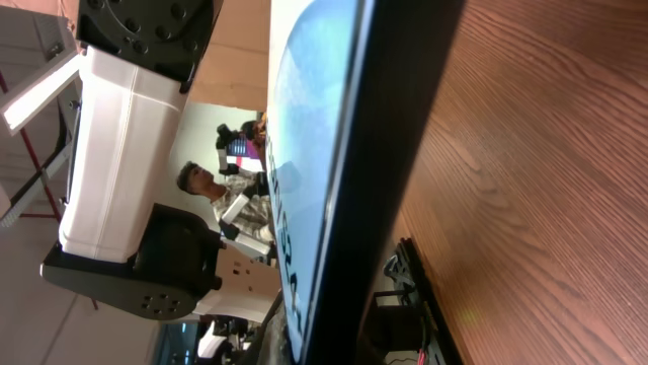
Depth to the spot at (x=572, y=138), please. About 311 mm.
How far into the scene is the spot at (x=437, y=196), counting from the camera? About 530 mm.
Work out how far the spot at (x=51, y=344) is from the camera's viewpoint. About 3001 mm.
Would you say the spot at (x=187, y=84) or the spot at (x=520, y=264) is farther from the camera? The spot at (x=520, y=264).
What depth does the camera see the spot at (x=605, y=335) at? About 270 mm.
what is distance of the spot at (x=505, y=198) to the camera About 389 mm.
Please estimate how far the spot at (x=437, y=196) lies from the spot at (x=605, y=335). About 283 mm.
